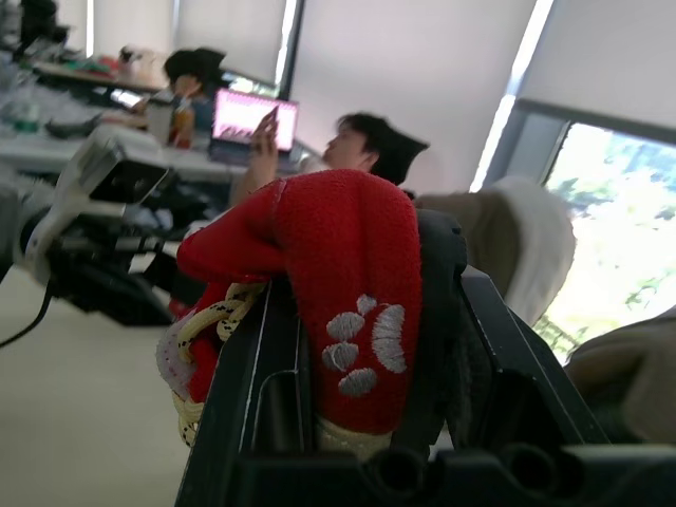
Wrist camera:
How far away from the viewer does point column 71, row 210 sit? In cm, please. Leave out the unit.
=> 25.6
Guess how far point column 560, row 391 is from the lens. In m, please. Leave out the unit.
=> 0.060
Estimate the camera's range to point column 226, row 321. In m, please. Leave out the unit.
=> 0.086
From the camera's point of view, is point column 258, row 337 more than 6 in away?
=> no
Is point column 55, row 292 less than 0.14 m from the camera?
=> no
